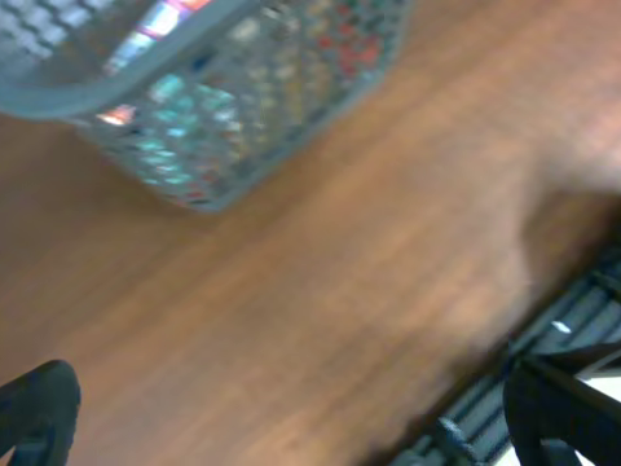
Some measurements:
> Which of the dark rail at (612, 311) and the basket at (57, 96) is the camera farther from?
The dark rail.
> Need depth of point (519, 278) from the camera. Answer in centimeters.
45.5 cm.
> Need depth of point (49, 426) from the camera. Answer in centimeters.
8.3 cm.
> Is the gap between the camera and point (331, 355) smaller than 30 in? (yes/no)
Yes.
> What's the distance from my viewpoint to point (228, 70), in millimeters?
322 mm.
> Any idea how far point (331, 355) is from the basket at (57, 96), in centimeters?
33.6 cm.
